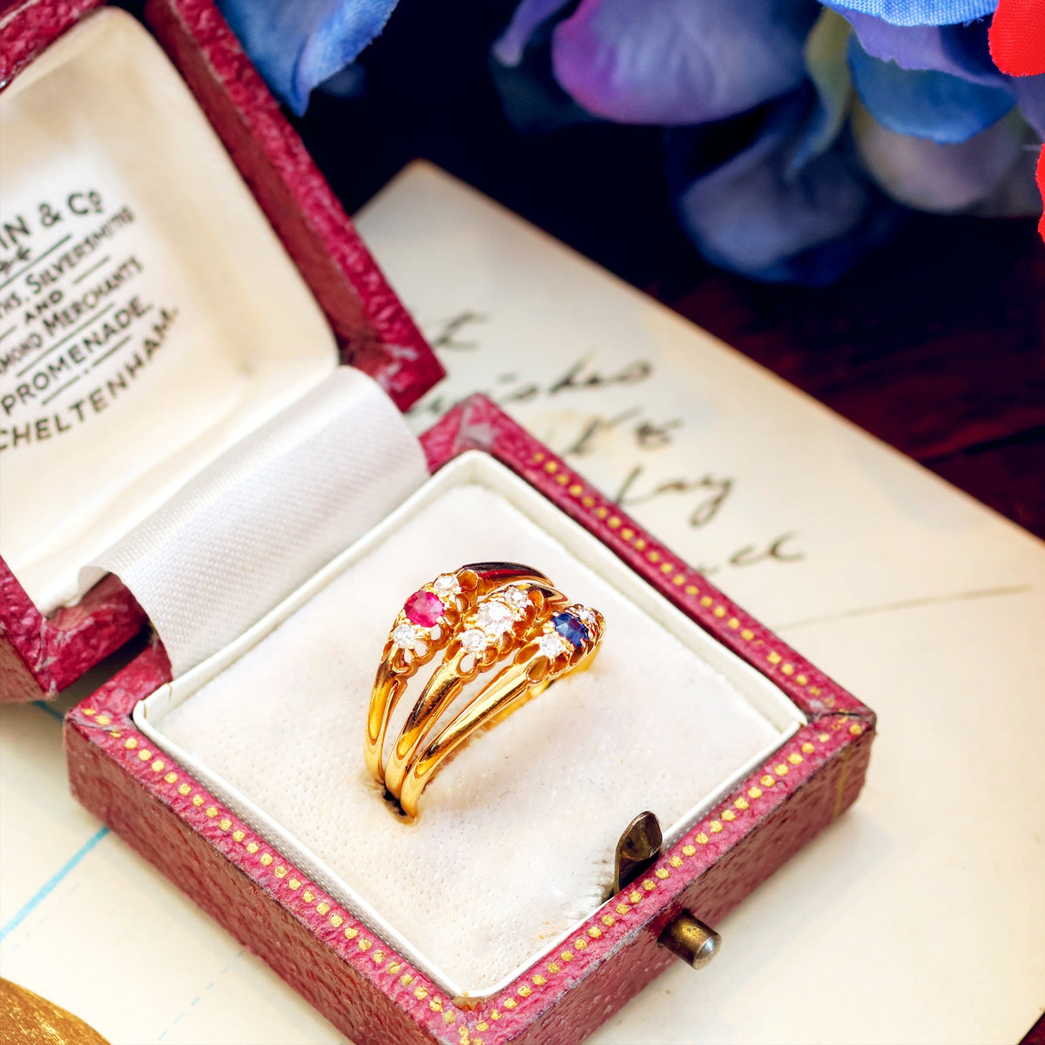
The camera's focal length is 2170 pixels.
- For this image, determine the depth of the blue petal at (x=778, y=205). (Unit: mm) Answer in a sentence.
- The range from the camera to the blue petal at (x=778, y=205) is 203 millimetres.
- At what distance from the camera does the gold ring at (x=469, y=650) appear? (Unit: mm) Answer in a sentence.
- Along the camera's viewing axis, the gold ring at (x=469, y=650) is 162 millimetres out.
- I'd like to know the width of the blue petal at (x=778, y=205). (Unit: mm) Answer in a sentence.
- The blue petal at (x=778, y=205) has a width of 21 millimetres.
